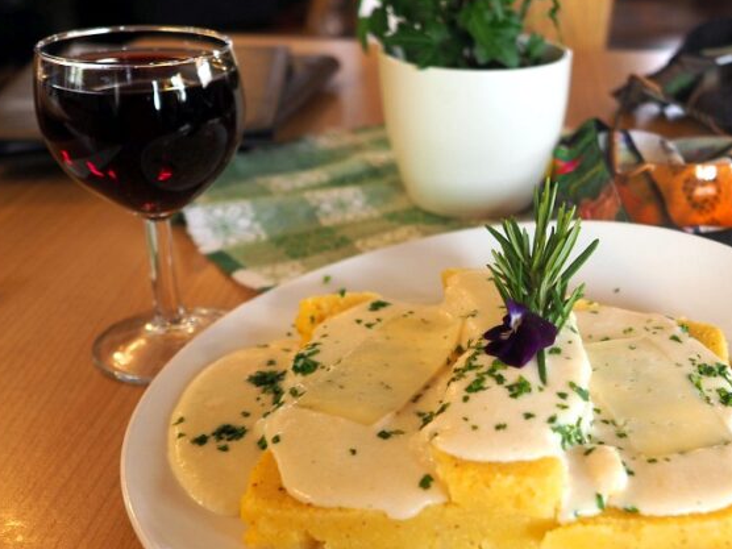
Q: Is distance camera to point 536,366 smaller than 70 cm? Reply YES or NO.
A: YES.
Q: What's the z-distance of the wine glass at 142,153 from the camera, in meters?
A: 0.50 m.
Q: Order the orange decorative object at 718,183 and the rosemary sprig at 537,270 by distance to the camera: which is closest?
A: The rosemary sprig.
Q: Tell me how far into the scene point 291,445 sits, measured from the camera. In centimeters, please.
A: 41 cm.
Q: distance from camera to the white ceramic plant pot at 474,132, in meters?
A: 0.63 m.
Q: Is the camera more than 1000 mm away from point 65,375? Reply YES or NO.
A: NO.
